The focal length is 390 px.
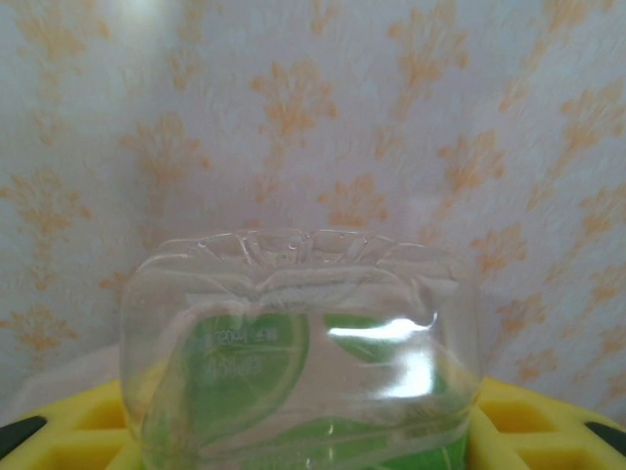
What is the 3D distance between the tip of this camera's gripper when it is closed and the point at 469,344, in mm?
361

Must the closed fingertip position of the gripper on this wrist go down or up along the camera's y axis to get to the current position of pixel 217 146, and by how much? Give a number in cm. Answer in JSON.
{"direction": "up", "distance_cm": 9.5}

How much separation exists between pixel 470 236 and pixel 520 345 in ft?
0.56

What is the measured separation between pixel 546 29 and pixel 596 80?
0.06 meters

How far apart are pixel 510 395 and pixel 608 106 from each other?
0.30m

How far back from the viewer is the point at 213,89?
0.24 m

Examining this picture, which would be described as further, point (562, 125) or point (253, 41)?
point (562, 125)

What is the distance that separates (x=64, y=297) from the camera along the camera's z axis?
1.013 ft

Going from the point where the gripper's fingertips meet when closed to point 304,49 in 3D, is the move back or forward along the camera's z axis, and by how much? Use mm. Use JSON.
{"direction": "forward", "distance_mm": 143}

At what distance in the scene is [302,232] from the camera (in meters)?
0.30

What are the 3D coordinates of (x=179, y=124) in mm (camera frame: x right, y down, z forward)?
(-84, -73, 251)

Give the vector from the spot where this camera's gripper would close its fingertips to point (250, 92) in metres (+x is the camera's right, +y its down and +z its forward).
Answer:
(-0.038, -0.126, 0.152)

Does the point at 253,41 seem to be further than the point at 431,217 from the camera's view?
No

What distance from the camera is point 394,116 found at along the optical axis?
26.5 cm

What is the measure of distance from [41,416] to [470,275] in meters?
0.34

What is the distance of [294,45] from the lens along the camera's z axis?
23.5cm

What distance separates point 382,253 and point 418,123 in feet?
0.36

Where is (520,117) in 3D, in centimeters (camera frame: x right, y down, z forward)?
(15.4, -8.5, 27.6)

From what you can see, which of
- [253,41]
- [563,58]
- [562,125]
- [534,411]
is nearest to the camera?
[534,411]

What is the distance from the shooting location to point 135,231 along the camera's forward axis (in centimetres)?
28.7

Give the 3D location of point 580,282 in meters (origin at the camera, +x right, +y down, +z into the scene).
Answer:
(0.265, 0.045, 0.371)

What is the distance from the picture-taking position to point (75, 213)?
0.27 metres

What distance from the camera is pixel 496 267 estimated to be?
1.142 feet

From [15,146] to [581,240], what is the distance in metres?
0.45

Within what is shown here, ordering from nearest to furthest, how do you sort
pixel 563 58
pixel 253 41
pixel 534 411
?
1. pixel 534 411
2. pixel 253 41
3. pixel 563 58

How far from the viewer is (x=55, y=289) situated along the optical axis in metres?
0.30

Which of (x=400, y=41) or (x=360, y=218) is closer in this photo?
(x=400, y=41)
